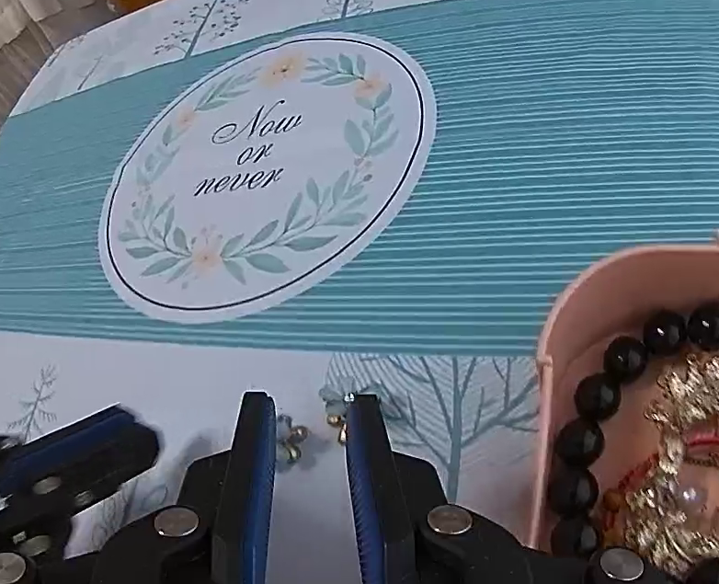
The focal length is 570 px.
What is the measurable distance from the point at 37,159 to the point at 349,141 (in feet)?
0.936

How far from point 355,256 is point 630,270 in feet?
0.397

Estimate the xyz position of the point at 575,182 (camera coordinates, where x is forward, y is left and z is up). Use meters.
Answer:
(0.219, -0.090, 0.045)

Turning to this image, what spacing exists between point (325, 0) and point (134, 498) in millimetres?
336

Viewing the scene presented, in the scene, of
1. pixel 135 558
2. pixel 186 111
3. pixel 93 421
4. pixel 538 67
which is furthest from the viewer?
pixel 186 111

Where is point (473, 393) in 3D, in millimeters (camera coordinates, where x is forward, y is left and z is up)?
(191, -40, -35)

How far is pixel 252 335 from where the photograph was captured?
235 millimetres

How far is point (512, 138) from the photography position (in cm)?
24.2

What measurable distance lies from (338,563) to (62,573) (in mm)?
122

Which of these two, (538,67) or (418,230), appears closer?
(418,230)

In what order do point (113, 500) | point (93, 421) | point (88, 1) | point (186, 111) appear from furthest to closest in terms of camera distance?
point (88, 1)
point (186, 111)
point (113, 500)
point (93, 421)

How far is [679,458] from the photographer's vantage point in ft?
0.452

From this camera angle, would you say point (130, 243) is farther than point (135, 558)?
Yes

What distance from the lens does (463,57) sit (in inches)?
11.08

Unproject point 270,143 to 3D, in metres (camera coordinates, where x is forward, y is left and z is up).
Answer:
(0.294, 0.047, 0.080)

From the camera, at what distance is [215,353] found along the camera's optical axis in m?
0.236

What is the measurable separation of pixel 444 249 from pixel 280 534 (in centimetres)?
12.6

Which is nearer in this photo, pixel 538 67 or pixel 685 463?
pixel 685 463

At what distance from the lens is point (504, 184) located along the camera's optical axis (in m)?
0.231

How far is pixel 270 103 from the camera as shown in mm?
313

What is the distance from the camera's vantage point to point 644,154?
0.214 meters

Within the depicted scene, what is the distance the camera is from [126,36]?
458 millimetres

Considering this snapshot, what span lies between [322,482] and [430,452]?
0.040m
